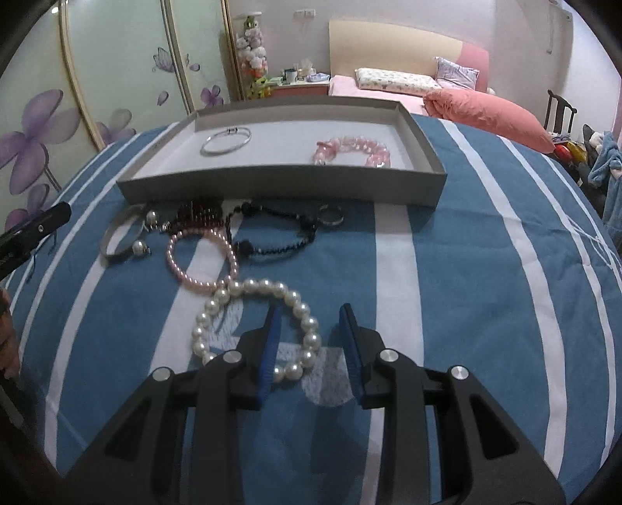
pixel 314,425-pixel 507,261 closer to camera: pixel 314,425
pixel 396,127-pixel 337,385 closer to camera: pixel 337,385
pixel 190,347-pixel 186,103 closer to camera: pixel 190,347
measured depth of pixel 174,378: 63 mm
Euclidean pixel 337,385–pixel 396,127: 316 mm
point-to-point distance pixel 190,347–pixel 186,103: 1702 mm
